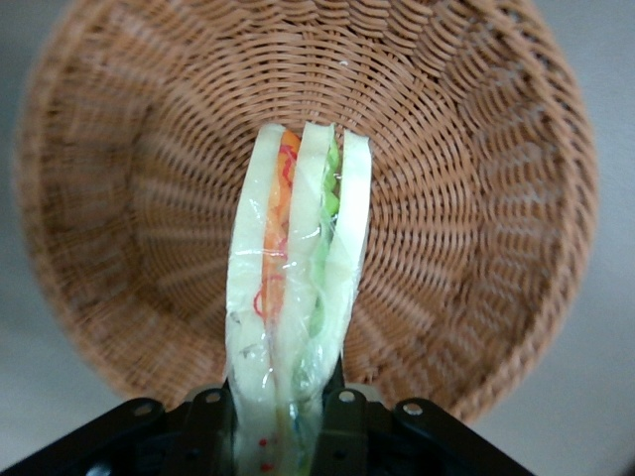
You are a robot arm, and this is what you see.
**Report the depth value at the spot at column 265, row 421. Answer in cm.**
Around 12.2 centimetres.

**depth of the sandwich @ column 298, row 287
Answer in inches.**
Its depth is about 5.2 inches.

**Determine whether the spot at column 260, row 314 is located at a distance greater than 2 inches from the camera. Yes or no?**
Yes.

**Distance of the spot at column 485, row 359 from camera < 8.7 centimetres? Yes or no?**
No.

